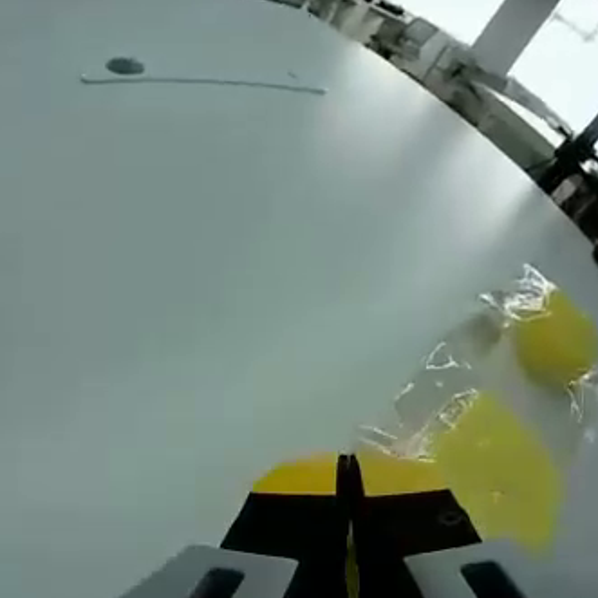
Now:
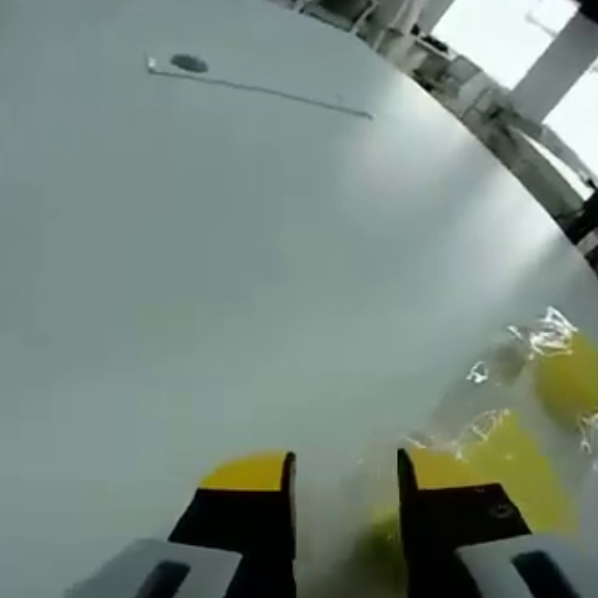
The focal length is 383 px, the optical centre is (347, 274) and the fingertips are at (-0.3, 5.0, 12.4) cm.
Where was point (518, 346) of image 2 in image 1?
[492, 315]
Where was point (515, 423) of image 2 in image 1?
[489, 403]
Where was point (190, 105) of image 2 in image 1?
[140, 108]
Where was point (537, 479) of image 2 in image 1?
[516, 461]
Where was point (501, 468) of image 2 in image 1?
[471, 458]
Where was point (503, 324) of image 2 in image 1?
[476, 291]
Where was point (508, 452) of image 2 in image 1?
[481, 438]
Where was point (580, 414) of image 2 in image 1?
[567, 378]
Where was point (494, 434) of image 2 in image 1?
[463, 420]
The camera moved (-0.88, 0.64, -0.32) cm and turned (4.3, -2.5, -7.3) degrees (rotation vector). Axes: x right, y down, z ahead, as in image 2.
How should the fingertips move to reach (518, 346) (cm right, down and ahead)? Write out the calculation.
In image 1: (492, 315)
Lens distortion: too large to triangulate
Estimated depth ≈ 29.2 cm
Right of the camera ≈ 14.2 cm
Down from the camera ≈ 6.0 cm
From the fingertips = (right, down, depth) − fingertips = (14.2, 6.0, 29.2) − (-0.3, 5.0, 12.4) = (14.5, 1.0, 16.8) cm
Between the fingers? no
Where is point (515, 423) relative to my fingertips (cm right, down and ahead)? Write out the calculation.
In image 1: (489, 403)
Lens distortion: too large to triangulate
Estimated depth ≈ 16.4 cm
Right of the camera ≈ 8.2 cm
Down from the camera ≈ 7.3 cm
From the fingertips = (right, down, depth) − fingertips = (8.2, 7.3, 16.4) − (-0.3, 5.0, 12.4) = (8.5, 2.3, 4.0) cm
Between the fingers? no
